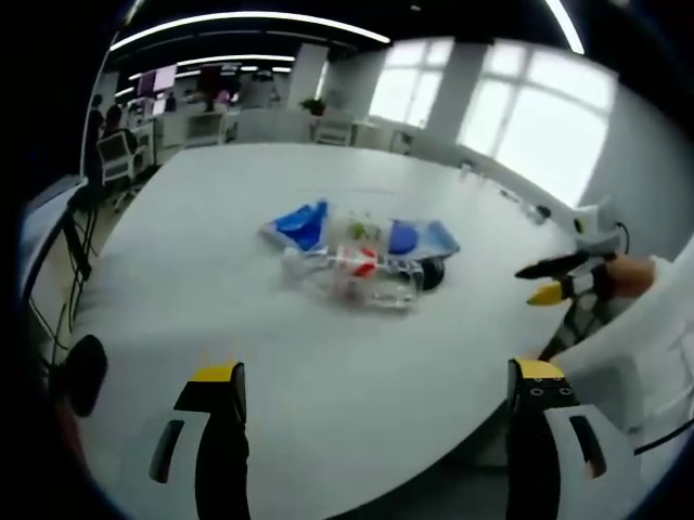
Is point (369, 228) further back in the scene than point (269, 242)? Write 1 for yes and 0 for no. 0
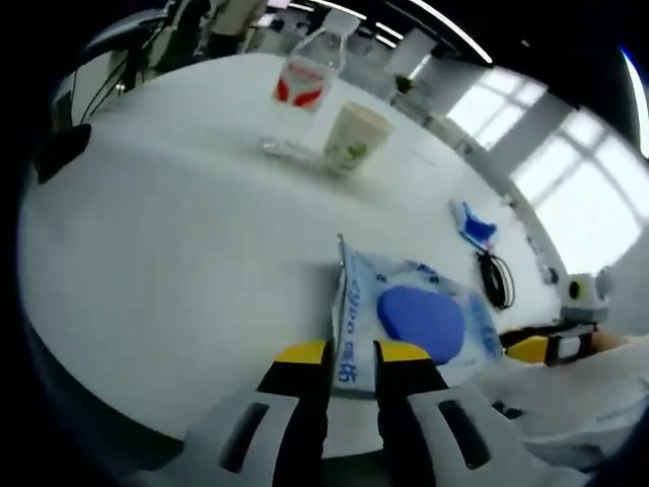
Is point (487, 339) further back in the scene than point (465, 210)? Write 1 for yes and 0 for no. 0
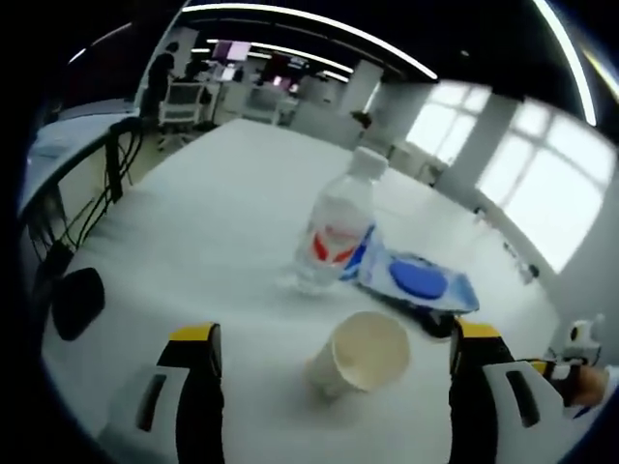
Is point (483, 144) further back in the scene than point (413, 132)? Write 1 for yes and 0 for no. 0
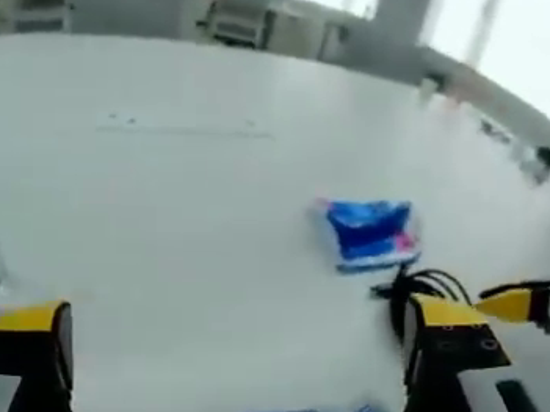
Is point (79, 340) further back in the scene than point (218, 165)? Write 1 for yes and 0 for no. 0
